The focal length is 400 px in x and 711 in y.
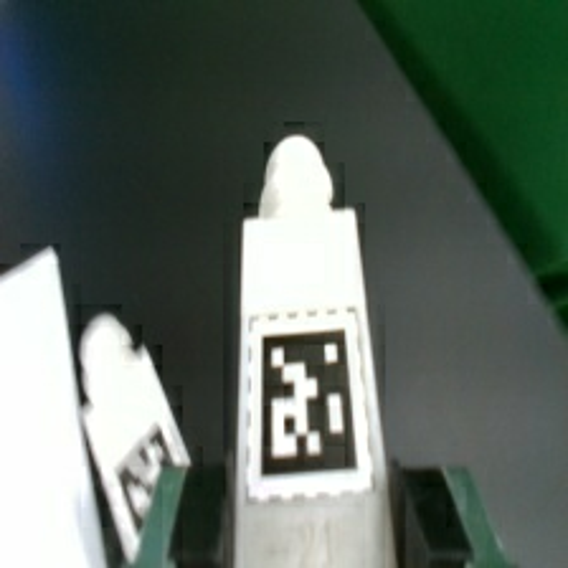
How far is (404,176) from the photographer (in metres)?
0.268

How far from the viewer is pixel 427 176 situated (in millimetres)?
268

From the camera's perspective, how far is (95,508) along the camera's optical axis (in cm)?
18.7

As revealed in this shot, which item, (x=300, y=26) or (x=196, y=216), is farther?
(x=300, y=26)

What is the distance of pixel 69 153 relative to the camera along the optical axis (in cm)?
27.0

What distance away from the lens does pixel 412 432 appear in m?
0.204

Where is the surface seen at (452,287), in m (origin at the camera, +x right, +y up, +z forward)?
(0.097, -0.003, 0.236)

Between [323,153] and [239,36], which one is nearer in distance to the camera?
[323,153]

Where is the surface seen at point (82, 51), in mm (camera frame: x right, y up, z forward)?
(-158, 98, 309)

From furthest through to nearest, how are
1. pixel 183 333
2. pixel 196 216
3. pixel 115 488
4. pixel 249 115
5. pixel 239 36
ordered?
pixel 239 36 > pixel 249 115 > pixel 196 216 > pixel 183 333 > pixel 115 488

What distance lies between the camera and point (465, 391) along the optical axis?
21.2 centimetres

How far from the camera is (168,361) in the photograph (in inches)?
8.48

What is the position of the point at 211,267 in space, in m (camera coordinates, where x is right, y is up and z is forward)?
(-0.045, 0.004, 0.238)

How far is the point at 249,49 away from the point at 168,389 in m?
0.172

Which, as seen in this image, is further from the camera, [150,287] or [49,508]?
[150,287]

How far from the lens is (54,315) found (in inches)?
8.75

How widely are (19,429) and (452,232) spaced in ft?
0.817

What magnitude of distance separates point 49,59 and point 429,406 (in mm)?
302

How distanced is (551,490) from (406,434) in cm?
6.9

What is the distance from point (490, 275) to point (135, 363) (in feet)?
0.654

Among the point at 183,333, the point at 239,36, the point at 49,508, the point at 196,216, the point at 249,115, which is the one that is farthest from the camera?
the point at 239,36

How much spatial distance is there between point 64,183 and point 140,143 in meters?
0.049

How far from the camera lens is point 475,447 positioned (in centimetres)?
20.2
